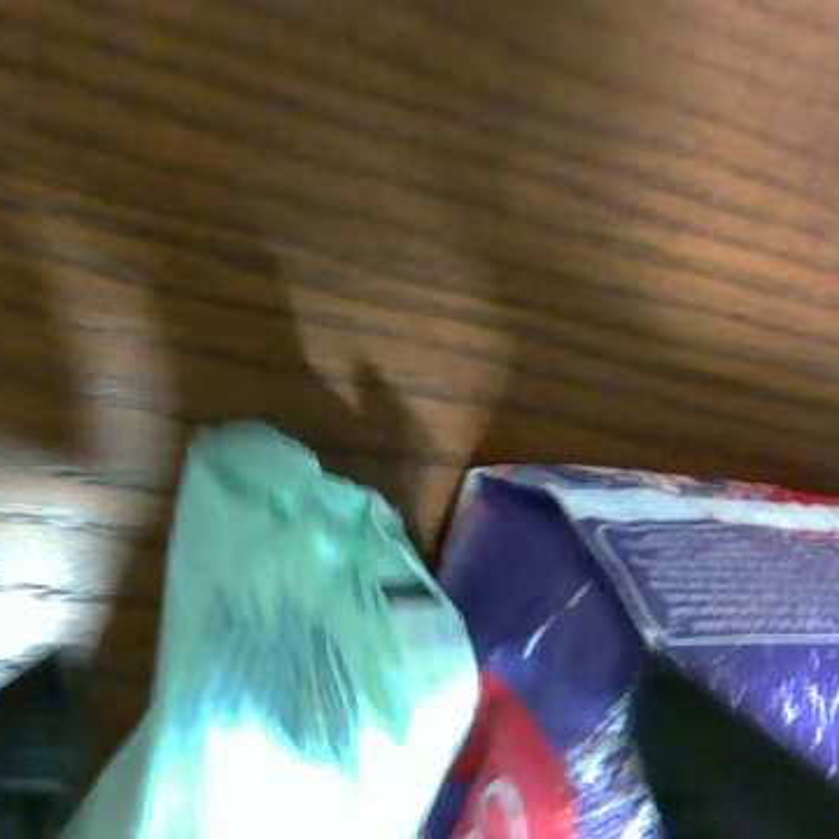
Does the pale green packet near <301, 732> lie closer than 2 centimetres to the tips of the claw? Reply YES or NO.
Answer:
YES
